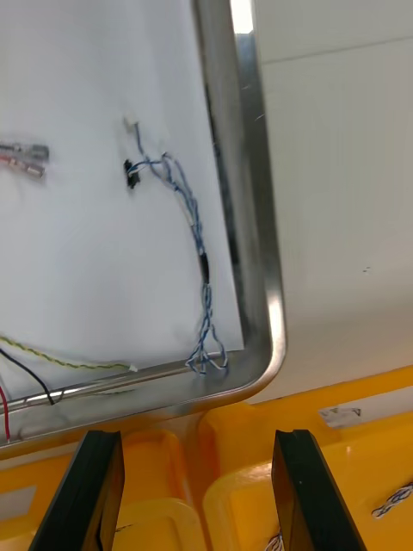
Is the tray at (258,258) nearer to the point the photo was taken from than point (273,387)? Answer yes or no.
Yes.
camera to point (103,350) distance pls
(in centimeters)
About 22.9 centimeters.
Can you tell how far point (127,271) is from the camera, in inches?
About 8.4 inches.
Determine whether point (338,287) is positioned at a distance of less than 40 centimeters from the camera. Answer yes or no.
Yes.
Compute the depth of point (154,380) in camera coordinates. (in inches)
About 9.1 inches.
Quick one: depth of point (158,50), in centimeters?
About 17.6 centimeters.
